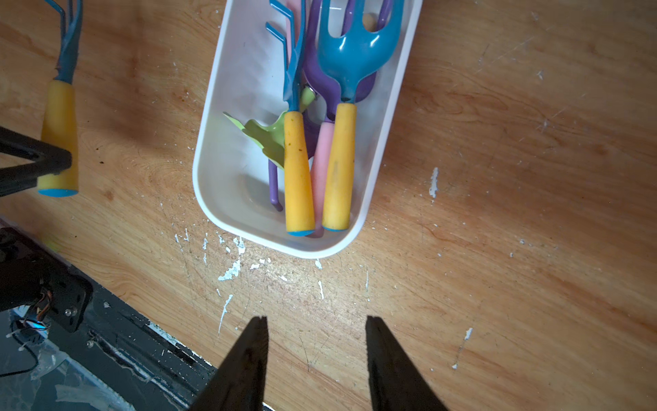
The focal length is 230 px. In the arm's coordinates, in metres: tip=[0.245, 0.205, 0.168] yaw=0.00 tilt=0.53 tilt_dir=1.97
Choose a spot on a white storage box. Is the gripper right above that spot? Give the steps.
White storage box: at (245, 89)
Going straight down, the gripper lands at: (355, 255)
Error right in the image ≈ -0.114 m
Error up in the image ≈ 0.163 m
Image right, in the arm's axes = (cos(yaw), sin(yaw)) = (cos(0.00), sin(0.00)) = (1.000, 0.000)
Image up, in the arm's axes = (-sin(yaw), cos(yaw)) = (0.000, 1.000)
Move = error right · image right + error up · image up = -0.114 · (1.000, 0.000) + 0.163 · (0.000, 1.000) = (-0.114, 0.163) m
Goal = tip + move = (0.245, 0.205) + (-0.114, 0.163) = (0.131, 0.368) m
Distance to move = √((-0.114)² + 0.163²) = 0.199 m
Lined up (within 0.02 m)? 0.199 ≥ 0.02, so no
